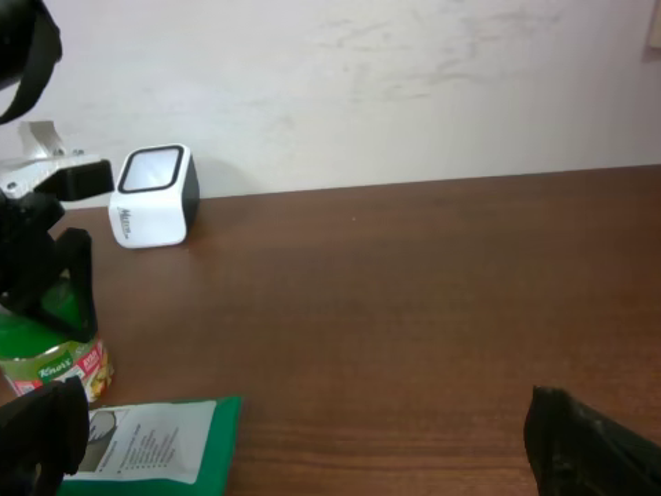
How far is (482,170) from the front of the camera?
1.985ft

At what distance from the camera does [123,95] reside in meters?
0.569

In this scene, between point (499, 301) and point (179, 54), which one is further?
point (179, 54)

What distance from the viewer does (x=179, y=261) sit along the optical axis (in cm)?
48.8

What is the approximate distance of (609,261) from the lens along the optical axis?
422mm

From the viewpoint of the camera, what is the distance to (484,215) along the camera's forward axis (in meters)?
0.518

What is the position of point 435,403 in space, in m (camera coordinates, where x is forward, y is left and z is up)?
(0.300, -0.069, -0.102)

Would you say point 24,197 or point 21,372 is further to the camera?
point 21,372

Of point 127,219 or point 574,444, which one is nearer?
point 574,444

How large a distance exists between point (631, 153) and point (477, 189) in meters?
0.198

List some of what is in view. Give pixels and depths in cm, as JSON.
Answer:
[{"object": "jar", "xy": [46, 357], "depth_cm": 27.5}]

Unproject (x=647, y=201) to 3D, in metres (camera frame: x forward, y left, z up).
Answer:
(0.512, -0.344, 0.050)

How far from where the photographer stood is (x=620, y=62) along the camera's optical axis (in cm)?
53.2

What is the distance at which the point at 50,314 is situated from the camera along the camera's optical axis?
0.268 metres

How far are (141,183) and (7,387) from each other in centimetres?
26.7

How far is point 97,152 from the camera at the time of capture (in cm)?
60.9

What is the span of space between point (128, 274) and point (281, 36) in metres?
0.330

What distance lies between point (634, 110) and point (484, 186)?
0.624 feet
